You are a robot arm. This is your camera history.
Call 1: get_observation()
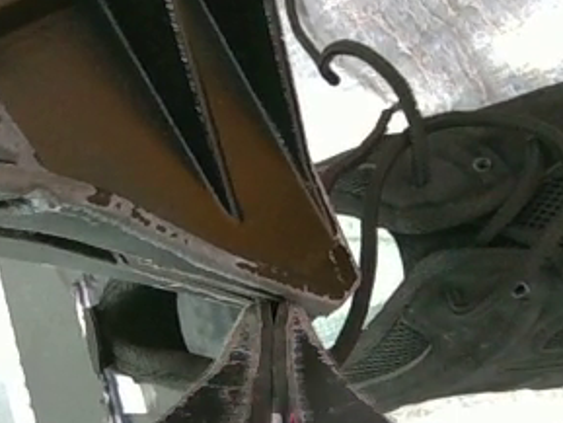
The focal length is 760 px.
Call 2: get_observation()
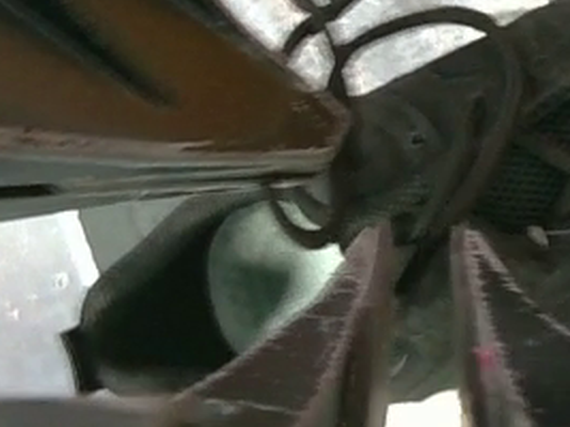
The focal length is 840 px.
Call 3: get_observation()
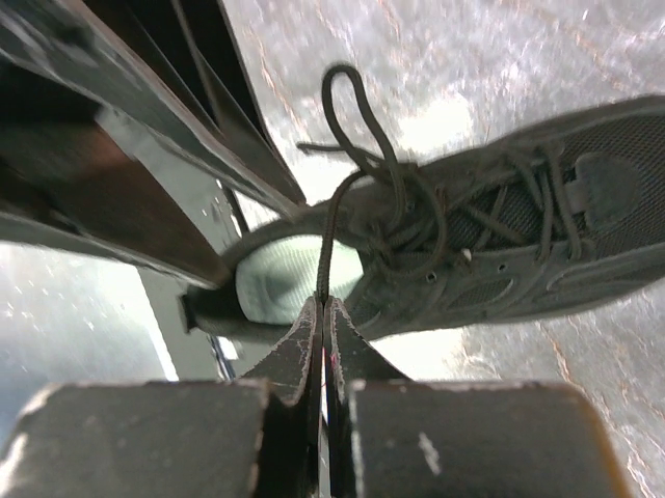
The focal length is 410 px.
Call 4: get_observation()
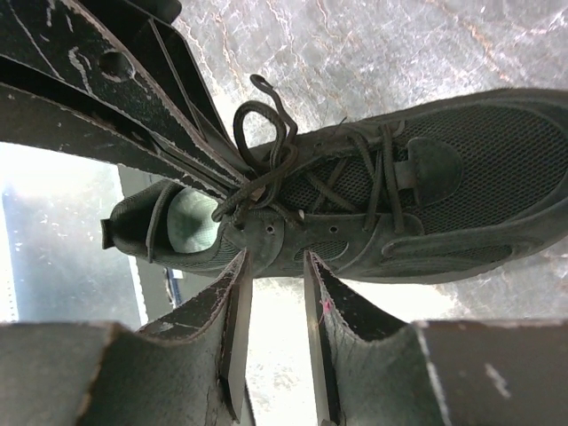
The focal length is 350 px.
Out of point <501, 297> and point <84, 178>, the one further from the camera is point <84, 178>.
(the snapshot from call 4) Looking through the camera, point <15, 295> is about 0.566 m away.
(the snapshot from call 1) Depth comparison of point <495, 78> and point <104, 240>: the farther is point <495, 78>.
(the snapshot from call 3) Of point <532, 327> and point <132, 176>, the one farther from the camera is point <532, 327>.
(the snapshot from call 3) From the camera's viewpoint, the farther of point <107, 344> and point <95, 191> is point <107, 344>.
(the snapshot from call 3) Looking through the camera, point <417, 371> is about 0.272 m away.
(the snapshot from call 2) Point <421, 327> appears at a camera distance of 0.177 m.
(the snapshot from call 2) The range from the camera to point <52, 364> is 0.465 m.
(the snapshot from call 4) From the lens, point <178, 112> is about 0.114 m away.
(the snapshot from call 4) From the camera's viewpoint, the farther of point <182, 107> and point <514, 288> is point <514, 288>.
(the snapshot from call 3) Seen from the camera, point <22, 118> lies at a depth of 0.128 m.
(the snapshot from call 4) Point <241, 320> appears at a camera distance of 0.105 m.
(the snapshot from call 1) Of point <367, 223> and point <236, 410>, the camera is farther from point <367, 223>.
